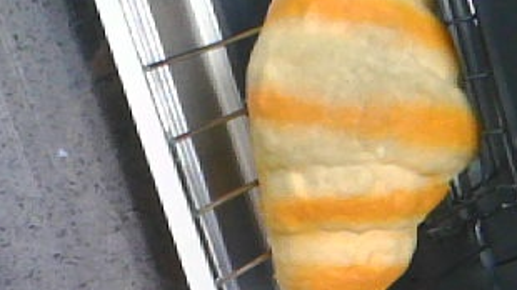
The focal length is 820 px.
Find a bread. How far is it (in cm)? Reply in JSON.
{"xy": [364, 129], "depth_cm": 23.5}
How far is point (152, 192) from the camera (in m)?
0.331
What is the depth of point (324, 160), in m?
0.238
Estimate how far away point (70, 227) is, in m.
0.306
